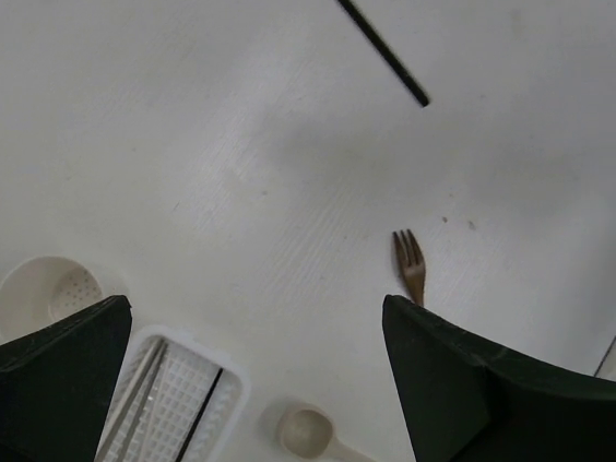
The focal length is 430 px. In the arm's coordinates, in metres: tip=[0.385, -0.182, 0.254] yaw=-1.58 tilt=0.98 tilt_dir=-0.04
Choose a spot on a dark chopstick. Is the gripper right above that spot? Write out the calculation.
Dark chopstick: at (357, 14)
Going straight down, the gripper lands at: (250, 298)
Offset right in the image ≈ 0.104 m
Offset up in the image ≈ 0.272 m
Image right, in the arm's axes = (cos(yaw), sin(yaw)) = (cos(-1.58), sin(-1.58)) = (-0.009, -1.000)
Image up, in the arm's axes = (-sin(yaw), cos(yaw)) = (1.000, -0.009)
Move = offset right × image right + offset up × image up = 0.104 × (-0.009, -1.000) + 0.272 × (1.000, -0.009) = (0.271, -0.106) m
Goal = tip + move = (0.385, -0.182) + (0.271, -0.106) = (0.656, -0.288) m
Length of the move = √(0.271² + (-0.106)²) = 0.291 m
Lined up (within 0.02 m)? 0.291 ≥ 0.02, so no
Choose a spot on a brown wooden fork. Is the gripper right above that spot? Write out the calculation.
Brown wooden fork: at (409, 252)
Going straight down, the gripper lands at: (250, 298)
Offset right in the image ≈ 0.148 m
Offset up in the image ≈ 0.042 m
Image right, in the arm's axes = (cos(yaw), sin(yaw)) = (cos(-1.58), sin(-1.58)) = (-0.009, -1.000)
Image up, in the arm's axes = (-sin(yaw), cos(yaw)) = (1.000, -0.009)
Move = offset right × image right + offset up × image up = 0.148 × (-0.009, -1.000) + 0.042 × (1.000, -0.009) = (0.041, -0.148) m
Goal = tip + move = (0.385, -0.182) + (0.041, -0.148) = (0.426, -0.330) m
Length of the move = √(0.041² + (-0.148)²) = 0.154 m
Lined up (within 0.02 m)? 0.154 ≥ 0.02, so no
